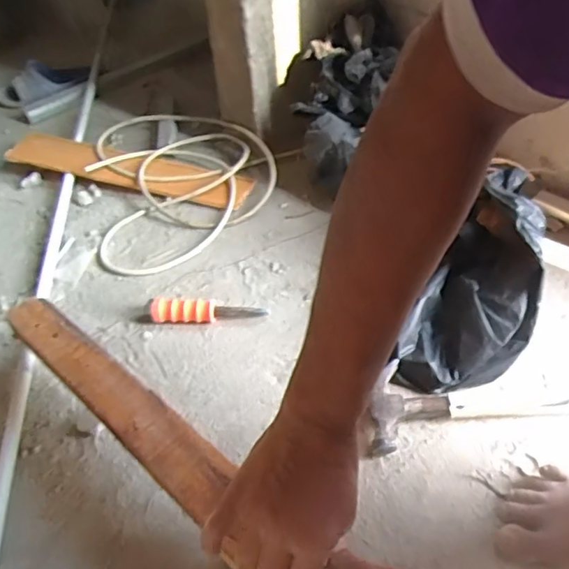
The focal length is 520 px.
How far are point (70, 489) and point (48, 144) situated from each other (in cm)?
66.5

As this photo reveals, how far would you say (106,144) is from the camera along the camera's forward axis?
3.552 feet

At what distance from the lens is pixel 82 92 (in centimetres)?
116.2

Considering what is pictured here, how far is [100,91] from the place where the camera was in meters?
1.202

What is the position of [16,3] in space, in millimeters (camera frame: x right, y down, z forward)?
(-659, -690, 1280)

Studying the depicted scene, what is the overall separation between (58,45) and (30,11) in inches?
5.62

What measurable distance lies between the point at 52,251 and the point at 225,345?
35.9 cm

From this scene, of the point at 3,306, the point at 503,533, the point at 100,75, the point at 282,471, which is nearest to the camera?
the point at 282,471

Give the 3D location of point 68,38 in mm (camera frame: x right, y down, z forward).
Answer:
(-604, -686, 1454)

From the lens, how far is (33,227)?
0.894 metres

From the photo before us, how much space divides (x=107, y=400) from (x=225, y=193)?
18.89 inches

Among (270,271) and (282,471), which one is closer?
(282,471)

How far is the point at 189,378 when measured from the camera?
0.674m

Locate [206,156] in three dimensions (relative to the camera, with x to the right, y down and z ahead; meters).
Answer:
(-0.152, -0.249, 1.014)

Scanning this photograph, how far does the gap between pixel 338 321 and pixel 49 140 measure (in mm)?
843

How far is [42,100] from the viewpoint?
1166 millimetres

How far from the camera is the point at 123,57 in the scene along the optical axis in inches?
53.18

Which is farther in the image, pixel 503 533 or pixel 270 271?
pixel 270 271

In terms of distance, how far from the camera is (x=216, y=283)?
0.793 meters

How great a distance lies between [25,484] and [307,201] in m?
0.606

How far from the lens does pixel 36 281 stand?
32.09 inches

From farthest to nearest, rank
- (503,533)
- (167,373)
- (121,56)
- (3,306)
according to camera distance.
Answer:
(121,56), (3,306), (167,373), (503,533)
